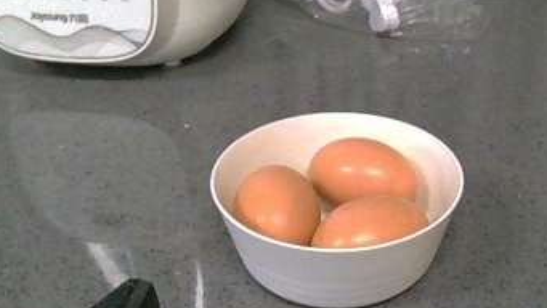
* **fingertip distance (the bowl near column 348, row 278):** 0.173 m
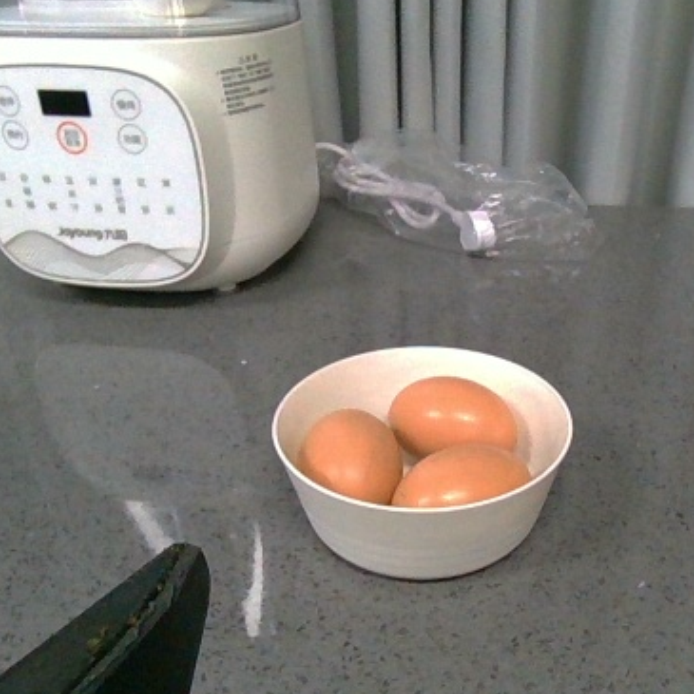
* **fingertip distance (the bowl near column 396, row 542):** 0.175 m
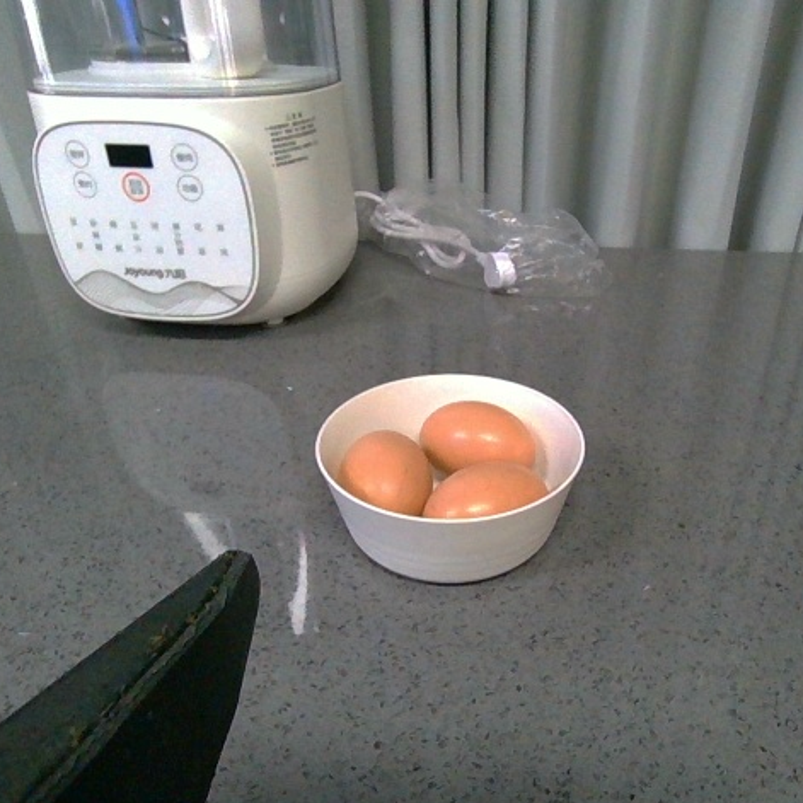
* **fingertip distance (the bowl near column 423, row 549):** 0.173 m
